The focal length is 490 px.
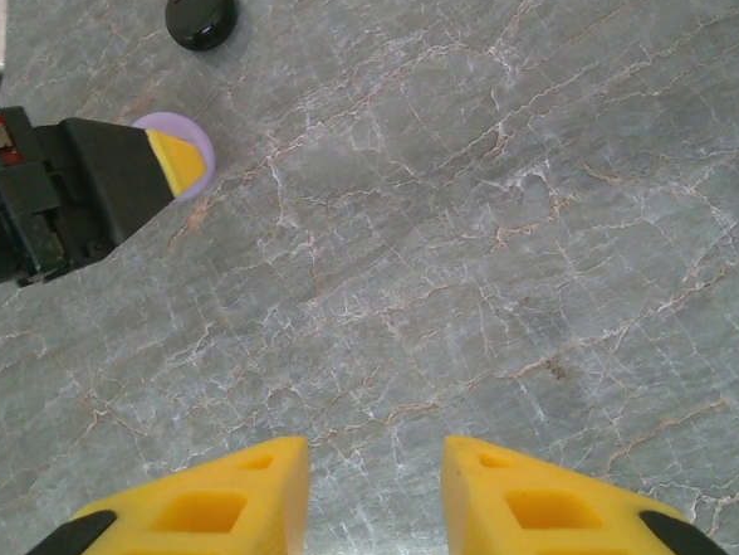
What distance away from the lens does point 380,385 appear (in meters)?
0.272

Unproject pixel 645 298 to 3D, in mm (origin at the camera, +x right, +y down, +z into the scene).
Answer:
(133, 10, 234)

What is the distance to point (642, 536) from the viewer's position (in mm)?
58

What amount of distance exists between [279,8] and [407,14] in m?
0.088

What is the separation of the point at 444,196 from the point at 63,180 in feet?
0.596

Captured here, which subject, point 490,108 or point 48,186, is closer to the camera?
point 48,186

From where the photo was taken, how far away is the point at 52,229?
0.199m

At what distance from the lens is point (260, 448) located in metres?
0.084

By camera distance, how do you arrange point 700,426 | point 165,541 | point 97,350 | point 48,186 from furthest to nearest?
point 97,350, point 700,426, point 48,186, point 165,541

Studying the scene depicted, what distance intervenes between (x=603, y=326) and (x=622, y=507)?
0.193 meters

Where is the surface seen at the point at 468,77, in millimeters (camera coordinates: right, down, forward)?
(55, -111, 271)

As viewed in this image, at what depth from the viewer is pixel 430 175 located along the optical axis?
0.273 m

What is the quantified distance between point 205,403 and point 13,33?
13.57 inches

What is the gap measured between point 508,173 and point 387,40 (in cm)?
10.9

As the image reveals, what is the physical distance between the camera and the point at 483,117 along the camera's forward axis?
0.873ft

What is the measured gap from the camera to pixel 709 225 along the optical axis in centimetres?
22.7

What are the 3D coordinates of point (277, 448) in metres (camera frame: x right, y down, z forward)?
(-0.016, 0.029, 0.083)

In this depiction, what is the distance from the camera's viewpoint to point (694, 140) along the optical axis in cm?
23.2

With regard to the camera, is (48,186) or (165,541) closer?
(165,541)

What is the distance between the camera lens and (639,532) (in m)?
0.059

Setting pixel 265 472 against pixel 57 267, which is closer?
pixel 265 472

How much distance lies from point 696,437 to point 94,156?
29.7cm

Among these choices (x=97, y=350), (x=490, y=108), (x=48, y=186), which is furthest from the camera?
(x=97, y=350)
